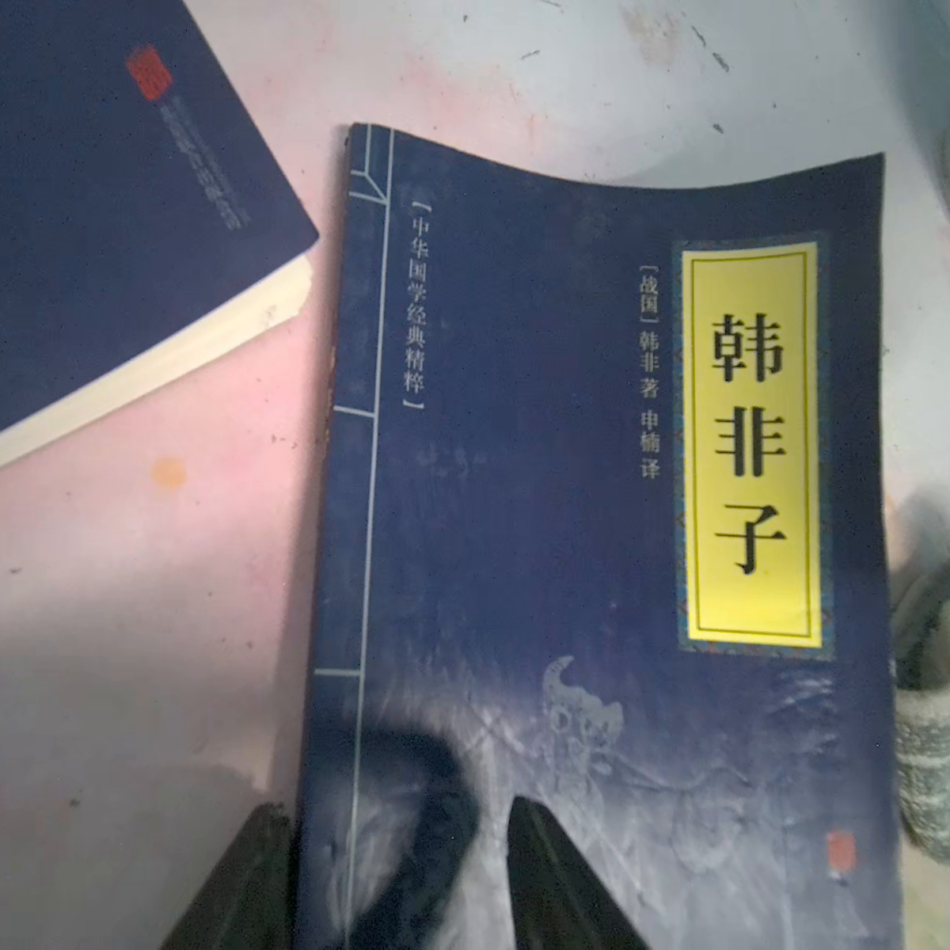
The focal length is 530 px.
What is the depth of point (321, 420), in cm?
11.4
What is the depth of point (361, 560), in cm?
10.5
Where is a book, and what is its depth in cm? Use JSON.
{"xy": [521, 536], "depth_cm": 11.5}
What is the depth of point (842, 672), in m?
0.112
